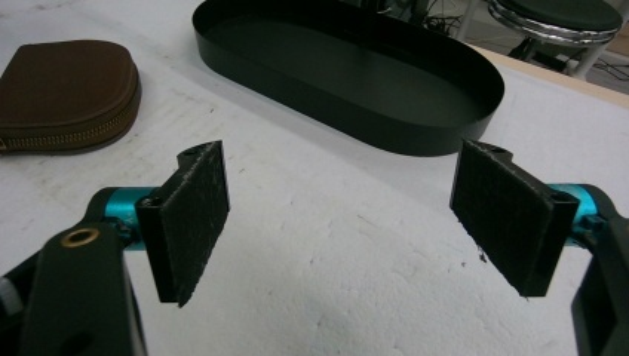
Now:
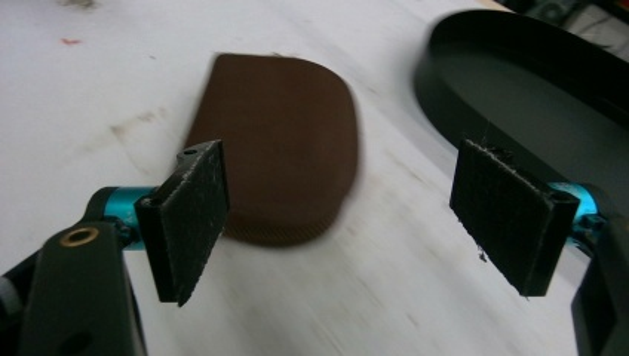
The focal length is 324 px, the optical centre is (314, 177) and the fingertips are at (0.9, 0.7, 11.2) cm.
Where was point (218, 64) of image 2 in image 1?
[18, 54]
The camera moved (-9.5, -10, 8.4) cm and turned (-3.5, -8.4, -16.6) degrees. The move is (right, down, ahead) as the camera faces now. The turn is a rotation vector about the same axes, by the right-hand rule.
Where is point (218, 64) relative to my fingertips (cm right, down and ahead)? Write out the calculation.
In image 1: (18, 54)
Lens distortion: small
With the camera's turn undone = (18, 54) rotated by (3.5, 8.4, 16.6) degrees = (132, -23)
Disparity in y = -23 - 64 = -87 px
Pixels from centre = -23 - 177 = -200 px
Depth = (focal length * move down - pixels from centre * move ahead) / disparity = (324 * (-10) - (-200) * 8.4) / (-87) = (-3240 - (-1680)) / (-87) = -1560 / (-87) = 17.9 cm
Right of the camera = (x - centre x) * depth / focal length = (218 - 314) * 17.9 / 324 = -5.3 cm
Down from the camera = (y - centre y) * depth / focal length = (64 - 177) * 17.9 / 324 = -6.2 cm
From the fingertips = (right, down, depth) - fingertips = (-5.3, -6.2, 17.9) - (0.9, 0.7, 11.2) = (-6.2, -6.9, 6.7) cm
Between the fingers? no
